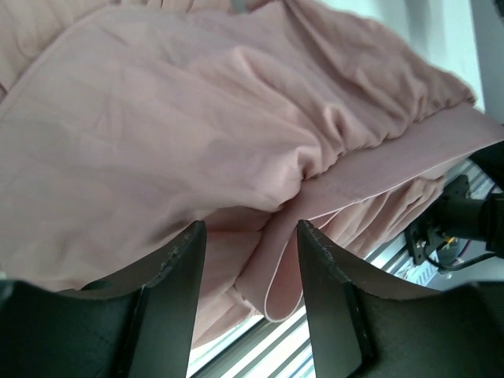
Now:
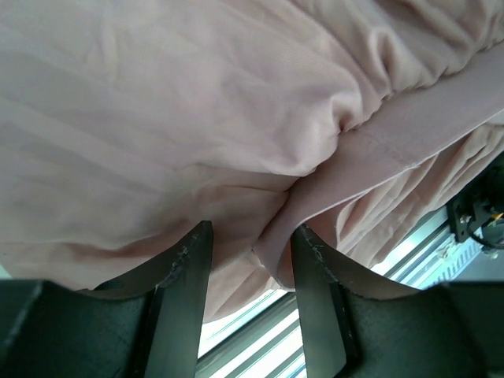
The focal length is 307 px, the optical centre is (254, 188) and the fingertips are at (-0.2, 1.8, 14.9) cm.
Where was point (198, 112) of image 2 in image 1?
[186, 164]
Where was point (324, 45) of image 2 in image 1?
[290, 112]
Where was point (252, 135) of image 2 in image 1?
[232, 179]
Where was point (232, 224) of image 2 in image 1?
[215, 263]
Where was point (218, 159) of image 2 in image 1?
[203, 199]
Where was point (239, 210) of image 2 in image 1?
[220, 250]
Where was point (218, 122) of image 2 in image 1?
[204, 171]
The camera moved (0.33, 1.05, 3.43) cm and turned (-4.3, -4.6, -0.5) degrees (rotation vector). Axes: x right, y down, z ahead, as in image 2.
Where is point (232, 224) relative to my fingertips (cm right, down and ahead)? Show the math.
In image 1: (215, 263)
Lens distortion: small, but there's too little parallax to triangulate reliably
Estimated depth ≈ 16.7 cm
Right of the camera = (x - centre x) · depth / focal length = (232 - 254) · 16.7 / 307 = -1.2 cm
Down from the camera = (y - centre y) · depth / focal length = (224 - 188) · 16.7 / 307 = 2.0 cm
From the fingertips = (right, down, depth) - fingertips = (-1.2, 2.0, 16.7) - (-0.2, 1.8, 14.9) = (-1.0, 0.2, 1.8) cm
Is that point where the fingertips would close? maybe
